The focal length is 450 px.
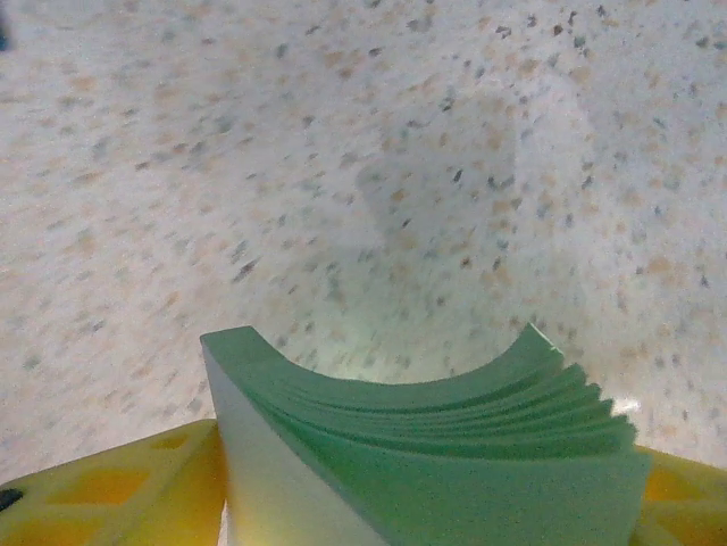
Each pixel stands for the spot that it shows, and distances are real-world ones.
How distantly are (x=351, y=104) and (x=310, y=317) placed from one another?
0.165 feet

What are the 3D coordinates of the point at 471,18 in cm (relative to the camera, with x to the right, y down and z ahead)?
(2.1, -5.1, 8.7)

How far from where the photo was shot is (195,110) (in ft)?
0.331

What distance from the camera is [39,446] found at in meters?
0.135

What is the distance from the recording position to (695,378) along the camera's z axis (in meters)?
0.098

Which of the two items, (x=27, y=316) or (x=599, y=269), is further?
(x=27, y=316)

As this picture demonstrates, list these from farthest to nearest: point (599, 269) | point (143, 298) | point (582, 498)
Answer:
point (143, 298)
point (599, 269)
point (582, 498)

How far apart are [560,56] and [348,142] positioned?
0.150 ft

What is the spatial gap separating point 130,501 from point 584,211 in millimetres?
96

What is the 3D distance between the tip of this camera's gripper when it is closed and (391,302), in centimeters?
3.2

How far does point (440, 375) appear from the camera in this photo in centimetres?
10.8

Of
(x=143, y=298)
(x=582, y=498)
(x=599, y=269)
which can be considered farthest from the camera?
(x=143, y=298)

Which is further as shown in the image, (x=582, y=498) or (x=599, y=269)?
(x=599, y=269)

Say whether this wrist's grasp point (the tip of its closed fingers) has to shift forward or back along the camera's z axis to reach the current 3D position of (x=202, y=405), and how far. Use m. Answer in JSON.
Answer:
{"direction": "forward", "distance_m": 0.028}

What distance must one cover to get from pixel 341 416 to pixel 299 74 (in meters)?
0.071

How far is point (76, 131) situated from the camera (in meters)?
0.107

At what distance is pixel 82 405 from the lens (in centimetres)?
12.8

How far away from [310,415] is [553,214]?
0.211ft

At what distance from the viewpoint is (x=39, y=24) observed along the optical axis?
0.102m

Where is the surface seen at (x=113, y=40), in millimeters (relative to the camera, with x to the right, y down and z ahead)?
(-57, -54, 100)

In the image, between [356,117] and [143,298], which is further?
[143,298]

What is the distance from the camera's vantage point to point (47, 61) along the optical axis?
10.4cm

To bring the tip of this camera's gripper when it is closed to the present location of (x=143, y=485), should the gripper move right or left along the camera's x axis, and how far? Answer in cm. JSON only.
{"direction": "left", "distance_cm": 3.4}

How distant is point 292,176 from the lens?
0.101 meters

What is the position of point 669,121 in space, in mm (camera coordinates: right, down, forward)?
(60, -31, 86)

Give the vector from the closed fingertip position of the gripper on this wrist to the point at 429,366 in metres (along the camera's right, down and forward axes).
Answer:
(0.014, -0.013, 0.014)

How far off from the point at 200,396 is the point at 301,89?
0.272 feet
